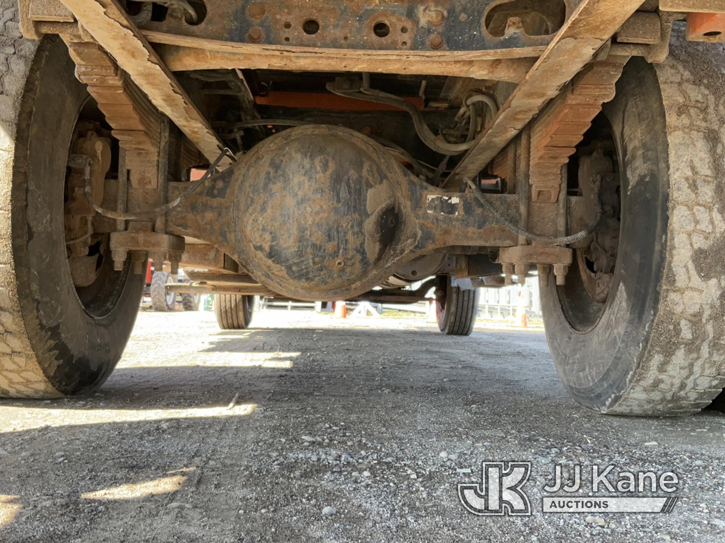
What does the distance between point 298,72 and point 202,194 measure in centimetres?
76

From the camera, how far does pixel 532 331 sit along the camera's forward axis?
9859mm

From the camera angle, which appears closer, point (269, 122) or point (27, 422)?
point (27, 422)

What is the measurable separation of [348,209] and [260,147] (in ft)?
1.54

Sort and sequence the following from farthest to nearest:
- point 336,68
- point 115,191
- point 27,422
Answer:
point 115,191 > point 27,422 > point 336,68

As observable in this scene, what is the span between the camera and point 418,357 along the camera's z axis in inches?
175

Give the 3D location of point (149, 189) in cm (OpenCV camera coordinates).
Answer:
(-90, -35, 229)

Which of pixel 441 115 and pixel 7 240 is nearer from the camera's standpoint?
pixel 7 240

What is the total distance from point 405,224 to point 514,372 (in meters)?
1.90

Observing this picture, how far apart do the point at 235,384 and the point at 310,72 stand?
1.63 meters

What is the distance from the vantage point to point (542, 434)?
1981 mm

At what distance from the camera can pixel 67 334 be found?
215cm

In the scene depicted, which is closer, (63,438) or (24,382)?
(63,438)

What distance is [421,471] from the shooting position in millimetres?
1592

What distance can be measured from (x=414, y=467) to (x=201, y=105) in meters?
1.71

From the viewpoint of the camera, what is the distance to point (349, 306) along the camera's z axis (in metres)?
17.0

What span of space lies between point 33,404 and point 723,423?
2.77m

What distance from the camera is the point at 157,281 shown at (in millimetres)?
14961

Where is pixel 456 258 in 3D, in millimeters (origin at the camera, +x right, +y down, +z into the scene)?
(749, -102, 4297)

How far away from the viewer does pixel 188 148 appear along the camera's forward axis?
267cm

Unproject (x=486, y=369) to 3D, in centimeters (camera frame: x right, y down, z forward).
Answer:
(87, 69, 380)

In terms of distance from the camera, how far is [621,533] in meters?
1.24

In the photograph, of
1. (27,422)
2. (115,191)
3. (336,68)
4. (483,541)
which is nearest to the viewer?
(483,541)
